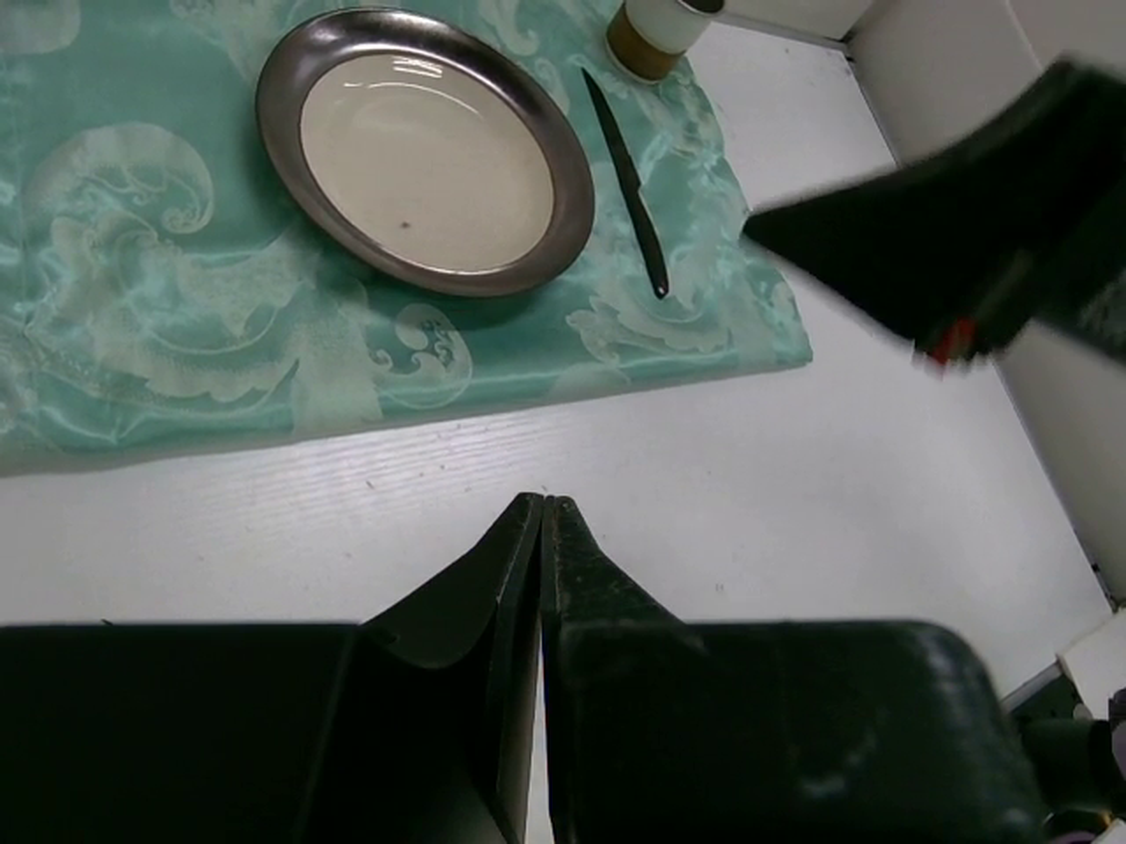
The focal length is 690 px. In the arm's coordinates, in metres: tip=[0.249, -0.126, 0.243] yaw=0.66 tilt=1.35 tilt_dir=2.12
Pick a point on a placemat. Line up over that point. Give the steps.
Placemat: at (178, 312)
Where the gripper would land: (344, 642)
Gap right in the image ≈ -0.106 m
Gap up in the image ≈ 0.156 m
Image right, in the arm's axes = (cos(yaw), sin(yaw)) = (cos(0.66), sin(0.66)) = (0.790, 0.613)
Image up, in the arm's axes = (-sin(yaw), cos(yaw)) = (-0.613, 0.790)
Move = gap right * image right + gap up * image up = -0.106 * (0.790, 0.613) + 0.156 * (-0.613, 0.790) = (-0.179, 0.058) m
New position = tip + move = (0.249, -0.126) + (-0.179, 0.058) = (0.070, -0.068) m
Length of the move = sqrt((-0.179)^2 + 0.058^2) = 0.188 m
Lined up before the move (within 0.02 m)? 0.188 >= 0.02, so no
